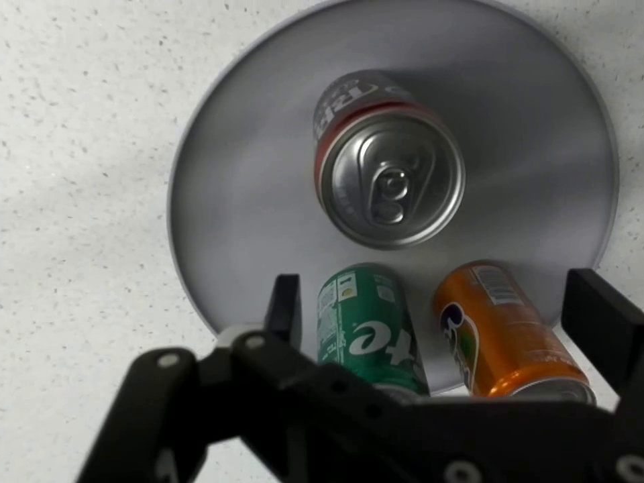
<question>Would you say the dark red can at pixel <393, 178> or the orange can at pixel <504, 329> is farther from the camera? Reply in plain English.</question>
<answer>The orange can.</answer>
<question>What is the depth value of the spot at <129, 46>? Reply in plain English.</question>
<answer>25.1 cm.</answer>
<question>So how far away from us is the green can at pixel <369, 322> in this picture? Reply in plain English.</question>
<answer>I'd say 25.9 cm.</answer>
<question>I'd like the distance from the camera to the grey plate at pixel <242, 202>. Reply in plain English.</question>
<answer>28.8 cm, roughly.</answer>
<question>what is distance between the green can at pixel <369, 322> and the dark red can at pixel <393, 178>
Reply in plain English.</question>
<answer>10.5 cm or so.</answer>
